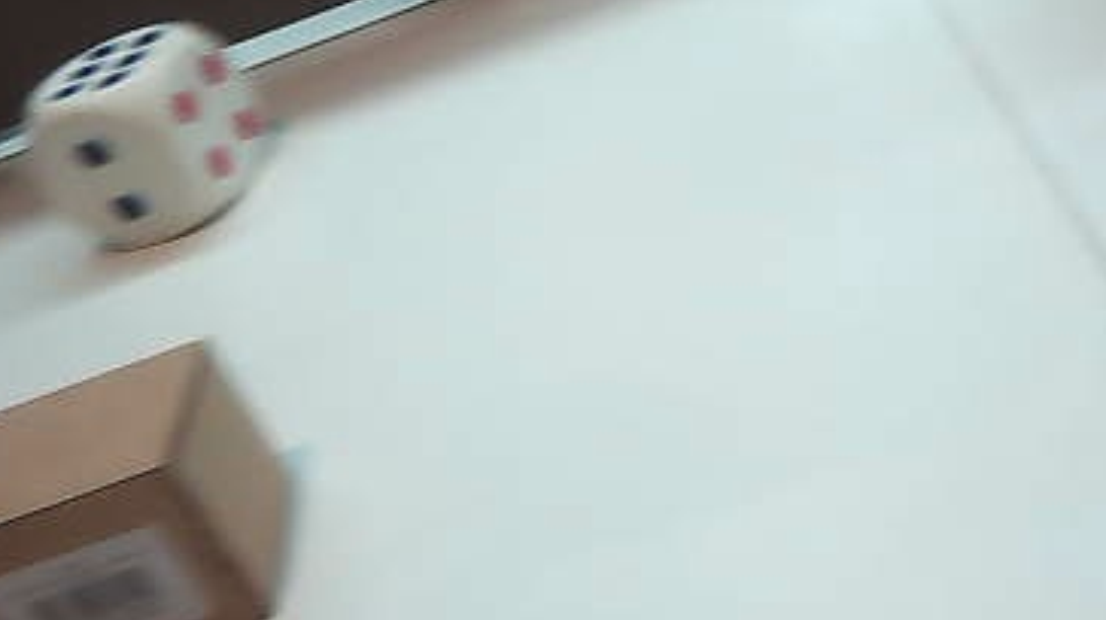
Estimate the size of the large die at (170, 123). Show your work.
Real size ≈ 10.9 cm
Edges: (40, 189), (247, 86)
Apparent size = √((247 - 40)² + (189 - 86)²) = 231 px
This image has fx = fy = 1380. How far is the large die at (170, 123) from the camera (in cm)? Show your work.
Depth = focal length × real size / apparent size = 1380 × 10.9 / 231 = 65.1 cm
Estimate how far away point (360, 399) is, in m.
0.508
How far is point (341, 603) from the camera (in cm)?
42.4
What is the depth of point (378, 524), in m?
0.447
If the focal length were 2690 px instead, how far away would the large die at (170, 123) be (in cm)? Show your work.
Depth = focal length × real size / apparent size = 2690 × 10.9 / 231 = 126.9 cm
